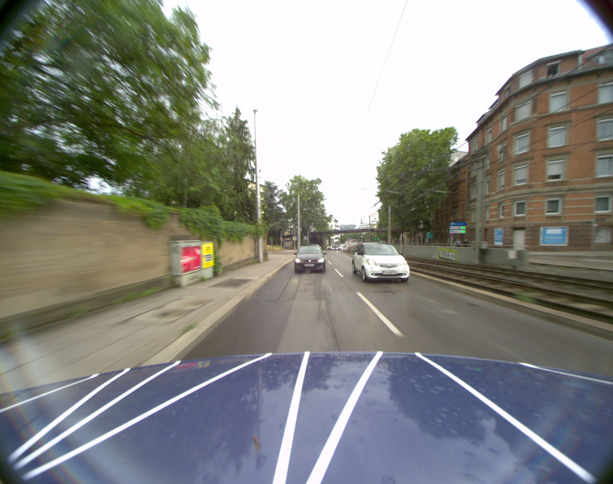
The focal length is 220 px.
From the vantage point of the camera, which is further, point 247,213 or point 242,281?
point 247,213

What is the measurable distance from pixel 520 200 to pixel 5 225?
34362mm

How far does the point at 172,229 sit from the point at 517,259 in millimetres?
17519

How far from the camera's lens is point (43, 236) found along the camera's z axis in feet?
12.1

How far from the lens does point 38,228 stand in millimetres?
3627

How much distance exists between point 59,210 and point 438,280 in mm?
11694

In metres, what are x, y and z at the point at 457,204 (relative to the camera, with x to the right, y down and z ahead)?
(27.27, -7.38, 39.28)

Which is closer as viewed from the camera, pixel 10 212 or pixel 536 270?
pixel 10 212

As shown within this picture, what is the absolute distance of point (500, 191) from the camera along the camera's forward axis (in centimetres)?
2570

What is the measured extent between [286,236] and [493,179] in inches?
2032

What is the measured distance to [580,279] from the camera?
29.7 feet

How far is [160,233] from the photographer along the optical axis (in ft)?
21.0

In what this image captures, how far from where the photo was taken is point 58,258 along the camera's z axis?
3.90m

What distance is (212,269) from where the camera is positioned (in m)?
8.86

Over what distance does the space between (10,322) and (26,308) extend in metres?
0.24

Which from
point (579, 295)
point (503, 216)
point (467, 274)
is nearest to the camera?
point (579, 295)

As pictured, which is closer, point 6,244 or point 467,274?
point 6,244

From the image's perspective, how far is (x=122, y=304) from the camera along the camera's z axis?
16.6 ft

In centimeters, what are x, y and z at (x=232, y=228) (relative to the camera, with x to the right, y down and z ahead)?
(-387, -82, 1112)

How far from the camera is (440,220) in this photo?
50.3 m

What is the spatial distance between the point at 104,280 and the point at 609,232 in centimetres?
3625

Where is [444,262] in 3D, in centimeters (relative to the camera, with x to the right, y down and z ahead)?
(1065, 140, 1676)

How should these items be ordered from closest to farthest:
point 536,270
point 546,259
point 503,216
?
point 536,270 < point 546,259 < point 503,216
